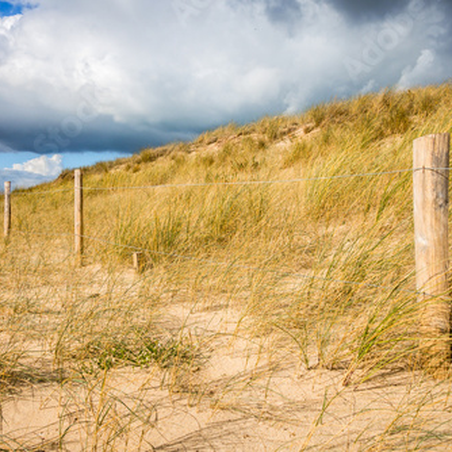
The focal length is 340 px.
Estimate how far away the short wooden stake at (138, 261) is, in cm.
401.6
